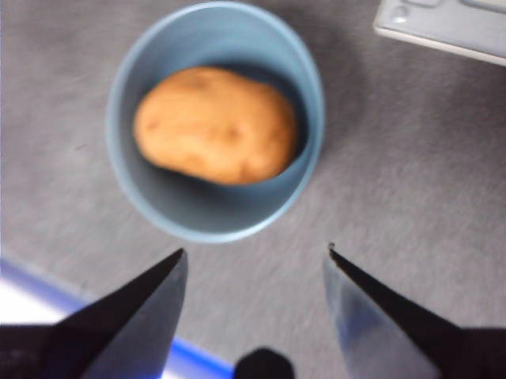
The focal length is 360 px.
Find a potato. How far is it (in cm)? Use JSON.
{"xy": [214, 125], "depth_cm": 17.6}
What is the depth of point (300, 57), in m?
0.169
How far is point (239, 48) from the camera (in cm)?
20.4
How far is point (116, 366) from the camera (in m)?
0.078
